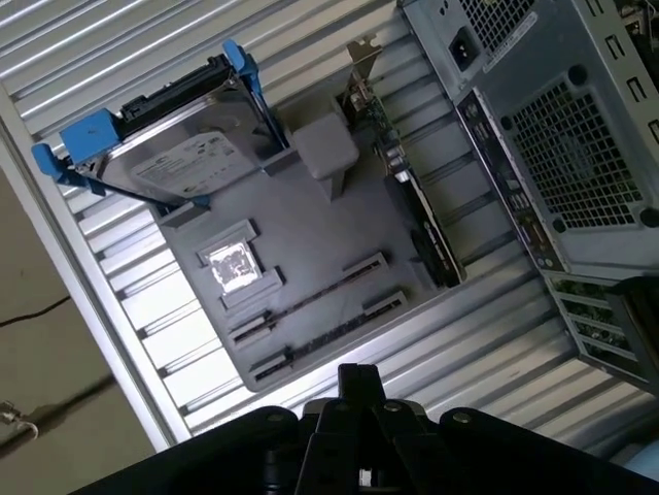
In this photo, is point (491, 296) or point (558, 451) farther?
point (491, 296)

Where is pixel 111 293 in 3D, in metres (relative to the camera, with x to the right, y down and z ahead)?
(-0.196, 0.037, 0.362)

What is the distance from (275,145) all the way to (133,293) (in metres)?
0.185

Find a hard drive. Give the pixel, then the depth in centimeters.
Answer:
(175,156), 24.6 centimeters

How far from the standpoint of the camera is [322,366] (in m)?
0.363

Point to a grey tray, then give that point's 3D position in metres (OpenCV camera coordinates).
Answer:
(340, 222), at (0.009, -0.026, 0.352)

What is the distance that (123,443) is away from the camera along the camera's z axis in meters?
1.152

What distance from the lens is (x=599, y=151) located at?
0.706 feet

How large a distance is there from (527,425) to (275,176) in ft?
1.032

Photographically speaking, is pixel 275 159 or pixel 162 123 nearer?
pixel 162 123

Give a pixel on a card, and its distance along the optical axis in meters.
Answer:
[407, 197], 0.283 meters

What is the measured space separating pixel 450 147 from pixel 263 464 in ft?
1.046

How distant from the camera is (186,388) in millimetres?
364

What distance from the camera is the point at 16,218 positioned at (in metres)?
1.136

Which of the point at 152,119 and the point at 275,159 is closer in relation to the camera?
the point at 152,119

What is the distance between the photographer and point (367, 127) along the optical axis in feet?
1.145

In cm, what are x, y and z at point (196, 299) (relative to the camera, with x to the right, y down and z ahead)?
(-11.9, 4.2, 36.2)

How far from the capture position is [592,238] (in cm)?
25.9

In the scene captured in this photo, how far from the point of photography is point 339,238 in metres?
0.353

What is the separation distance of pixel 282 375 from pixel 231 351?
5.0 centimetres
